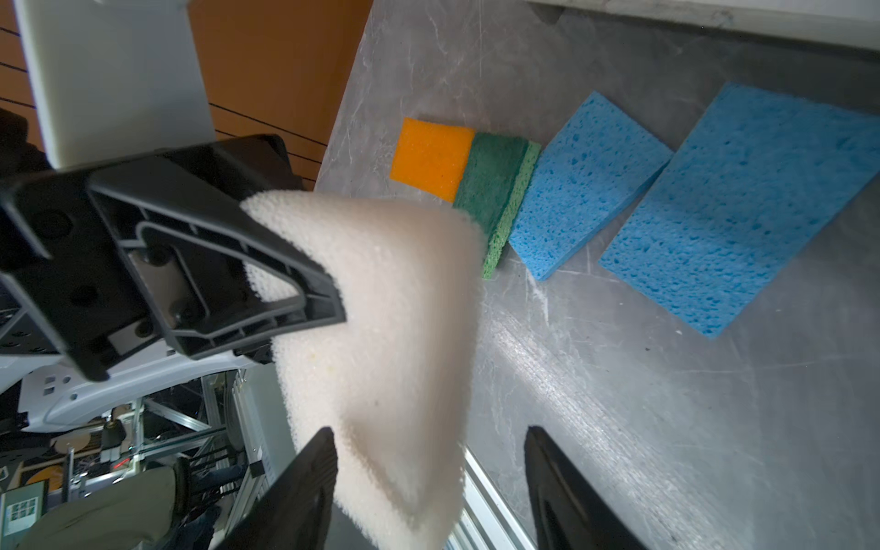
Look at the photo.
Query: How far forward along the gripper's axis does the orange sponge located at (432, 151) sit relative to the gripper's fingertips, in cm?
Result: Looks like 29.2 cm.
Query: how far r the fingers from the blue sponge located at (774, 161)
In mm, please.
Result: Around 224 mm, I'd say.
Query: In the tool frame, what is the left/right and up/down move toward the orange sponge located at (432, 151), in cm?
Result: Move 0.7 cm right and 4.0 cm up.
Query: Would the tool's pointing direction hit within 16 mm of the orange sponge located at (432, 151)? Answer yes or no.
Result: no
